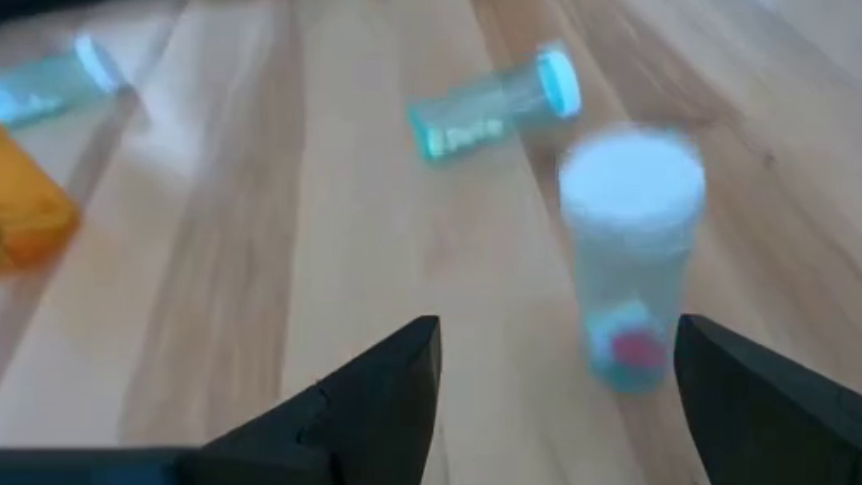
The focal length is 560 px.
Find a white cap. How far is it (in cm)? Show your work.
Pixel: (633, 170)
Endpoints: (561, 189), (705, 189)
Apparent size = 705 - 561 = 144 px
Real size ~ 2.7 cm
Depth = focal length * real size / apparent size = 560 * 2.7 / 144 = 10.5 cm
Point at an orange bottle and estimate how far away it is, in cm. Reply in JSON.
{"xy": [16, 215], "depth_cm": 19.7}
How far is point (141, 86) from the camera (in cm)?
29.4
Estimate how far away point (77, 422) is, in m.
0.16
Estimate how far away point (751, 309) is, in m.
0.15
